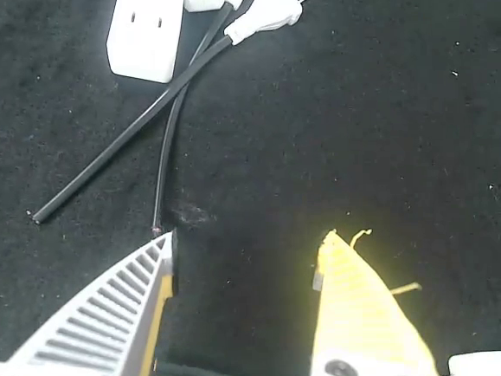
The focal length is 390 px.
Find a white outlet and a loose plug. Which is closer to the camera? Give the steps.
White outlet: pixel (147, 30), depth ≈ 17.0 cm
Loose plug: pixel (267, 7), depth ≈ 20.2 cm
Depths: 17.0 < 20.2
Answer: white outlet
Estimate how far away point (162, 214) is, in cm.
17.7
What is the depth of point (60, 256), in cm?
16.7
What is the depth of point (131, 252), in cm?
17.1
